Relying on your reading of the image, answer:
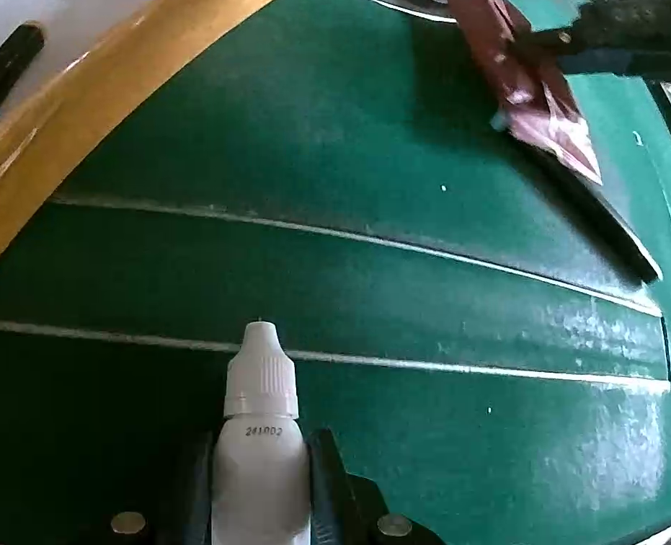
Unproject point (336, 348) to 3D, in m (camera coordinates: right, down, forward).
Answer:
(0.001, 0.025, 0.145)

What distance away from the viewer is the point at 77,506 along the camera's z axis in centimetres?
9.8

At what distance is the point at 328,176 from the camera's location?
6.59 inches

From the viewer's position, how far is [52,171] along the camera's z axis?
0.116 m

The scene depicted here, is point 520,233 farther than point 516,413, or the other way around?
point 520,233

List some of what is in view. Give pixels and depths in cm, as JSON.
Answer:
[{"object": "dark red foil packet", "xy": [559, 133], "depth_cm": 20.9}, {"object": "small white dropper bottle", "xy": [259, 472], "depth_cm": 9.9}, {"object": "green felt table", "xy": [335, 269], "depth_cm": 15.4}]

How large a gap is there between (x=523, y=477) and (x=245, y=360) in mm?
125

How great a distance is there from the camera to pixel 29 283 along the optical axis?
0.375 feet

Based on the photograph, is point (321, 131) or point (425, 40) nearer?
point (321, 131)

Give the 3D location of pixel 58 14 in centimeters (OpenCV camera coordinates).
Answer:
(-11.8, -12.7, 15.1)

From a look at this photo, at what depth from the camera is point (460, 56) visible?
0.238 metres

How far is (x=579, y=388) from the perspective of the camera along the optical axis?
18.3 centimetres

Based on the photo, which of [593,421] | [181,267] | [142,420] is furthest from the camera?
[593,421]

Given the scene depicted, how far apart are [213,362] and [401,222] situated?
0.295 feet

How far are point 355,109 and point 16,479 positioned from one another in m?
0.190

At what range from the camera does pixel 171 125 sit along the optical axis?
0.498ft

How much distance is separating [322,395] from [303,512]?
0.044 meters

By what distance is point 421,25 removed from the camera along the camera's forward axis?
0.776 feet
